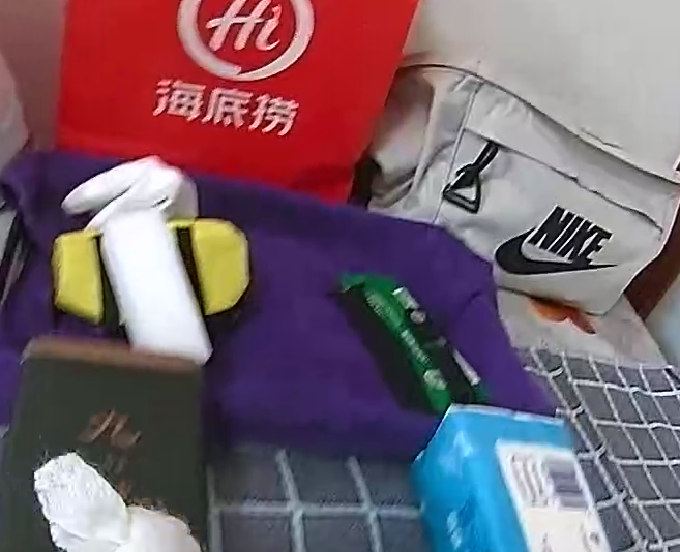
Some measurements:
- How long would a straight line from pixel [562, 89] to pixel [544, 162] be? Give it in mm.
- roughly 176 millimetres
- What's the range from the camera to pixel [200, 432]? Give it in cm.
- roughly 24 centimetres
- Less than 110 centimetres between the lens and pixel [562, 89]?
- yes
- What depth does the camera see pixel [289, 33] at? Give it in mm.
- roughly 406 millimetres
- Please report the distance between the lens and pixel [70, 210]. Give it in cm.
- roughly 40 centimetres
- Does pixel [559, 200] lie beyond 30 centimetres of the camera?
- yes
